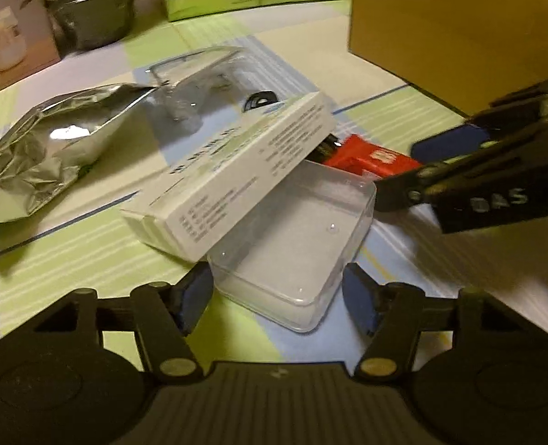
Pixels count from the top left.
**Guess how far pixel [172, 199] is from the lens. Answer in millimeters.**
141 mm

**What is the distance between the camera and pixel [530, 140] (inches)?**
4.1 in

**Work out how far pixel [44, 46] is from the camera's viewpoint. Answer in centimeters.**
31.2 cm

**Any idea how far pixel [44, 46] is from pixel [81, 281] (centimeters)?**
33.2 cm

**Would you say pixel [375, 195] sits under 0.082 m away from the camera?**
No

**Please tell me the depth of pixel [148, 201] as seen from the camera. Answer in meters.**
0.152 m

